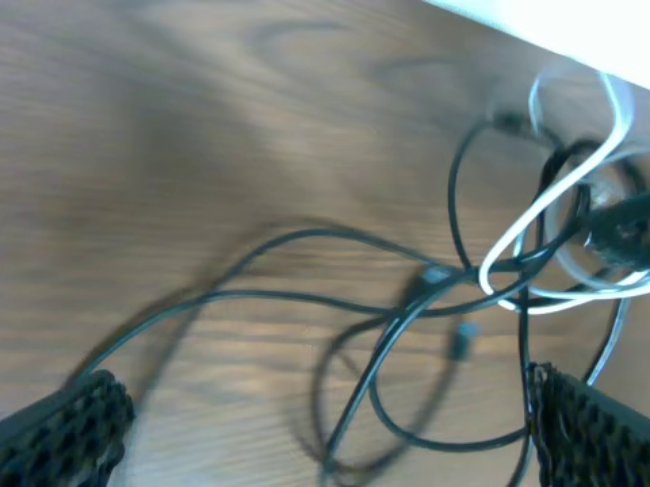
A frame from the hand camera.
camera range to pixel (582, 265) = 17.4 inches
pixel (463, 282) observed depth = 14.0 inches
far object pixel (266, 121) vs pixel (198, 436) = pixel (266, 121)
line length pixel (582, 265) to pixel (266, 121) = 13.8 inches
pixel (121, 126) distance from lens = 10.3 inches
